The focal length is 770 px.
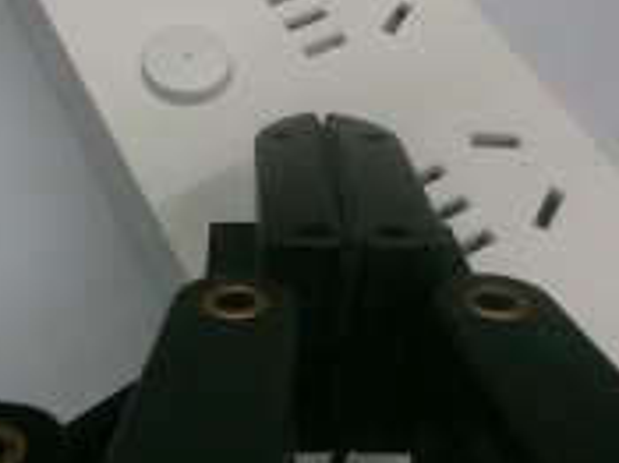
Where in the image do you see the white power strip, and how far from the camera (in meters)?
[351,65], 0.127 meters

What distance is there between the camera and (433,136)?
12.1cm

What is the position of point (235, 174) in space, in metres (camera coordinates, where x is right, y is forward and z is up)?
(-0.011, 0.115, 0.009)

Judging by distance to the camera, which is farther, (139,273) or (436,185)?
(139,273)

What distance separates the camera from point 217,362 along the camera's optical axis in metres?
0.068

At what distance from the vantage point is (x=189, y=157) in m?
0.116

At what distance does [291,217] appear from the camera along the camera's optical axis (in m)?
0.085

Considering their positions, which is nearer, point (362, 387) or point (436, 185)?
point (362, 387)

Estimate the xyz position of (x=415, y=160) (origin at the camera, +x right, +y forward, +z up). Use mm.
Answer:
(16, 119, 11)

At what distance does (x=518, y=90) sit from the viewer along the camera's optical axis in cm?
12.7

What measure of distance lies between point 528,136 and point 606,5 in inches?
3.19

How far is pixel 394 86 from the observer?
12.5 cm

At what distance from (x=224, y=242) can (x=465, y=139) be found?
4.7 cm

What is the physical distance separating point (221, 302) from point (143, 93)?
5.5cm

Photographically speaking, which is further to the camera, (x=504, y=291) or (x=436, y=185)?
(x=436, y=185)

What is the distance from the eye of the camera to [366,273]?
81 millimetres

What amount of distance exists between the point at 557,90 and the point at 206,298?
0.397ft

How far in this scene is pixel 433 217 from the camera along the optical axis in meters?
0.085
